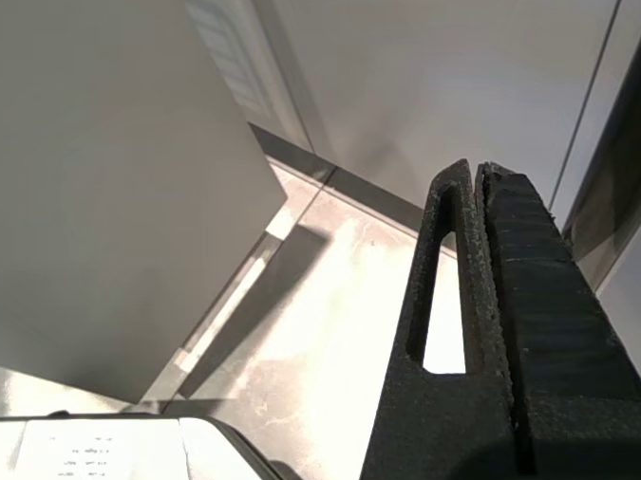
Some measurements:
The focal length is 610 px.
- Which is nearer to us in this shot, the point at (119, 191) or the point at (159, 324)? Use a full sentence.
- Checking the point at (119, 191) against the point at (159, 324), the one with less depth is the point at (119, 191).
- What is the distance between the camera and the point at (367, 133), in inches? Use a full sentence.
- Along the camera's viewing axis, the point at (367, 133) is 25.6 inches out.
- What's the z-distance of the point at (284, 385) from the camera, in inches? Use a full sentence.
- From the viewpoint of this photo, the point at (284, 385) is 32.2 inches away.
